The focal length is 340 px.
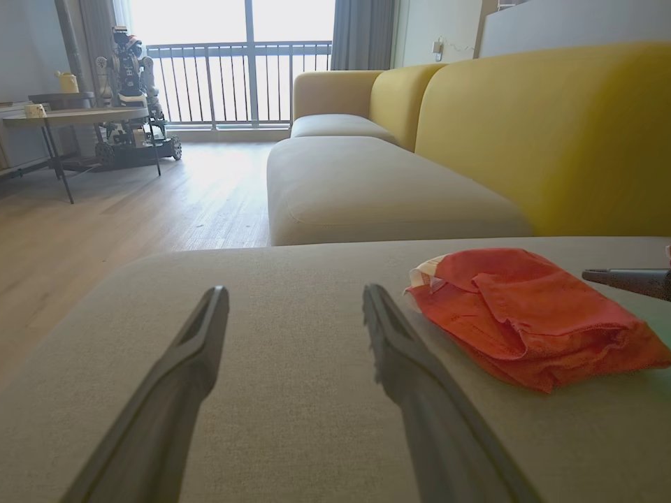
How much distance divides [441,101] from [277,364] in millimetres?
1449

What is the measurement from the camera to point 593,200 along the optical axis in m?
0.756

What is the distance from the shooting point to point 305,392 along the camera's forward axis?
0.857 feet

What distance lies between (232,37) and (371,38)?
4.866ft

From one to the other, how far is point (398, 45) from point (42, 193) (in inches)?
124.45

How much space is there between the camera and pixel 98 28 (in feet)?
9.844

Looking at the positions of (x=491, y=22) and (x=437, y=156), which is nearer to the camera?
(x=437, y=156)

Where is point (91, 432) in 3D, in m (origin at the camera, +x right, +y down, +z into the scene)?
(-0.177, 0.132, 0.219)

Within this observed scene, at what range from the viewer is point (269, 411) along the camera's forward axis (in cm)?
24.5

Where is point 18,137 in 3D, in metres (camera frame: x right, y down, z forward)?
(-2.044, -0.748, 1.954)

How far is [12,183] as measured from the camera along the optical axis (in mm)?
2165

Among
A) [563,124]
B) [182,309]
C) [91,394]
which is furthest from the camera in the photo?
[563,124]

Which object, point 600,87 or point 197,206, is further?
point 197,206

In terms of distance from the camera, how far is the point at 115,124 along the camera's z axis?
2714mm

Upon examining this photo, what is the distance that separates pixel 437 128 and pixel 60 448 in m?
1.559

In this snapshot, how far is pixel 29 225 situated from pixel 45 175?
4.074 ft

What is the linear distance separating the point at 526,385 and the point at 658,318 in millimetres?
205

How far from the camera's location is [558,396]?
273 millimetres

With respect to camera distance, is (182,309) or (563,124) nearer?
(182,309)

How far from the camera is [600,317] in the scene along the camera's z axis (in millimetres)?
291

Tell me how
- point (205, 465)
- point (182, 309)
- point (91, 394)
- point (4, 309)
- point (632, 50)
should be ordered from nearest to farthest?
point (205, 465) → point (91, 394) → point (182, 309) → point (632, 50) → point (4, 309)

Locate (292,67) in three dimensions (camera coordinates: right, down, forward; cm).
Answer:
(-47.7, -203.6, 380.1)

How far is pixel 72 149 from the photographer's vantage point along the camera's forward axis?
260.4 centimetres
